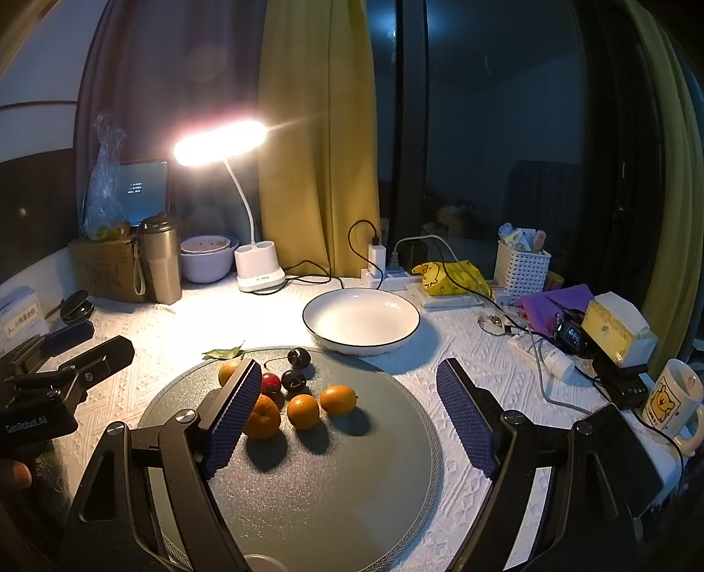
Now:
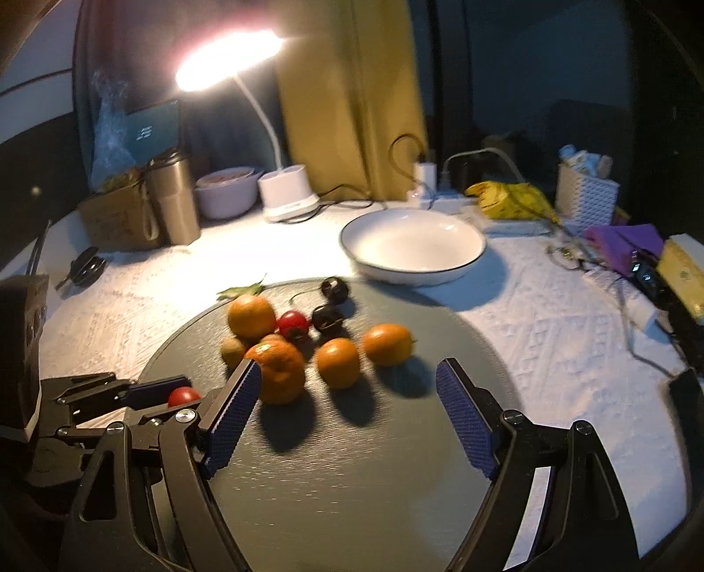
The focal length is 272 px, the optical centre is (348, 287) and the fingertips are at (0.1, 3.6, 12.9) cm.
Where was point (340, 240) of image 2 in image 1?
[303, 315]
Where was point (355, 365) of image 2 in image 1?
[315, 413]
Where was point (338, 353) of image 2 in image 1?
[302, 405]
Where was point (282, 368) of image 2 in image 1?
[264, 413]
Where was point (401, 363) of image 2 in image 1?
[348, 412]
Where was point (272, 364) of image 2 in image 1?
[258, 410]
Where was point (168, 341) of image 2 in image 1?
[165, 389]
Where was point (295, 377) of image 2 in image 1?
[273, 420]
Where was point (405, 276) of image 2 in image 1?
[354, 348]
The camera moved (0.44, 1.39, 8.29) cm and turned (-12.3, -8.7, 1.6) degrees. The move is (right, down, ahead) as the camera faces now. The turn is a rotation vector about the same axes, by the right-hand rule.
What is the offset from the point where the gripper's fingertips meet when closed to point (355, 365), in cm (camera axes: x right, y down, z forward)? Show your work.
In image 1: (315, 413)
Lens distortion: too large to triangulate
Depth by eye: about 17.4 cm
Right of the camera = (x - centre x) * depth / focal length = (355 - 348) * 17.4 / 272 = 0.4 cm
Down from the camera = (y - centre y) * depth / focal length = (365 - 287) * 17.4 / 272 = 5.0 cm
Offset = (right, down, depth) - fingertips = (0.4, 5.0, 17.4) - (0.1, 3.6, 12.9) = (0.3, 1.4, 4.5) cm
Is that point where the fingertips would close? no
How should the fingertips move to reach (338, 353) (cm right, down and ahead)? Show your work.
In image 1: (302, 405)
Lens distortion: too large to triangulate
Depth by eye: about 17.4 cm
Right of the camera = (x - centre x) * depth / focal length = (338 - 348) * 17.4 / 272 = -0.6 cm
Down from the camera = (y - centre y) * depth / focal length = (353 - 287) * 17.4 / 272 = 4.2 cm
Offset = (right, down, depth) - fingertips = (-0.6, 4.2, 17.4) - (0.1, 3.6, 12.9) = (-0.7, 0.6, 4.5) cm
Is that point where the fingertips would close? no
